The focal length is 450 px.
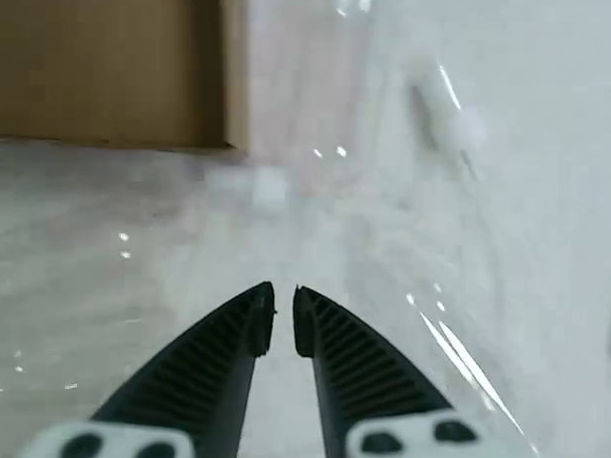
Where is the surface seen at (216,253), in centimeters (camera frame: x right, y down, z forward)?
(-4.7, 1.3, 23.6)

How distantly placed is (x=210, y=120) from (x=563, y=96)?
0.581 feet

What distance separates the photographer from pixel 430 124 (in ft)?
0.743

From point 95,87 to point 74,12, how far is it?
3.5cm

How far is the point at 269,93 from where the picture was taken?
0.223 meters

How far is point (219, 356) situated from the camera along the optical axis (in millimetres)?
103

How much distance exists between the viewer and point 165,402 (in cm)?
8.6

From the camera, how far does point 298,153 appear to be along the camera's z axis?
22.9 cm

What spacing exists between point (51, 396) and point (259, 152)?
175mm

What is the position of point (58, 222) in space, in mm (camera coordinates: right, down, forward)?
(-127, -4, 233)

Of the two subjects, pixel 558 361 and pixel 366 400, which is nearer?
pixel 366 400

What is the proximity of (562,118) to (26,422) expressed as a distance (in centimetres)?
32.9

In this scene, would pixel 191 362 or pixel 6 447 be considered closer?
pixel 191 362

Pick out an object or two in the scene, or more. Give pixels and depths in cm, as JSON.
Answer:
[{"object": "bottle", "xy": [450, 122], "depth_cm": 22.6}]

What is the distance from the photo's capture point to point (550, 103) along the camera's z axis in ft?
0.741

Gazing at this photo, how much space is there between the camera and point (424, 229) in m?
0.236

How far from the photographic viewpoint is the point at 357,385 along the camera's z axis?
9.2 cm
